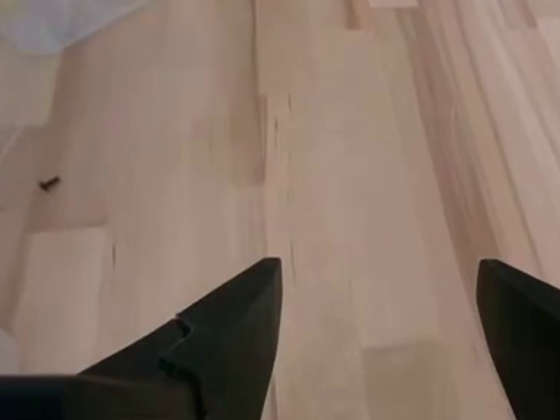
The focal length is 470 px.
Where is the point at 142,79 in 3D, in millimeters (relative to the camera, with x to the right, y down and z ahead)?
(-96, -92, 343)

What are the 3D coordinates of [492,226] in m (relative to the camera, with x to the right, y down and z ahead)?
(0.133, 0.011, 0.279)

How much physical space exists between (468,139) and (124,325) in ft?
0.798

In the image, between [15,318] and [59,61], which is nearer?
[15,318]

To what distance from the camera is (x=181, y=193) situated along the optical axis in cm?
29.9

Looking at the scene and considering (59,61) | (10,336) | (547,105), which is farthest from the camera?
(59,61)

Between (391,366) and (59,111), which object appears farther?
(59,111)

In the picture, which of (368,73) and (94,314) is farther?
(368,73)

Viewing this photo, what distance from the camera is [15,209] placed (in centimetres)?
29.9

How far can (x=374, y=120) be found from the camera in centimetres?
32.0

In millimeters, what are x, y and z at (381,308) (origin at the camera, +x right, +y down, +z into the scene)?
(57, 55, 260)

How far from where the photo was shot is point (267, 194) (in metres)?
0.296

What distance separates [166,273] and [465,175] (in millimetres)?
195

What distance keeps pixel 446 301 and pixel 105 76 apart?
0.275 metres

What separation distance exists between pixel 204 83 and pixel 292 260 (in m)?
0.148

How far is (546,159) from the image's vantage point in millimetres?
299

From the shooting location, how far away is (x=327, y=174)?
30.2 cm

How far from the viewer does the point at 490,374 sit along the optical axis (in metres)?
0.242

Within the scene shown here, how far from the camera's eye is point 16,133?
32.4cm

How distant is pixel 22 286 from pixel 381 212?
206 mm

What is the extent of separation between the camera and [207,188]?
30.0 centimetres

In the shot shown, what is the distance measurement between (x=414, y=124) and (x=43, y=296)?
0.249m

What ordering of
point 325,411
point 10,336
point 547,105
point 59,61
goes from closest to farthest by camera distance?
point 325,411 → point 10,336 → point 547,105 → point 59,61
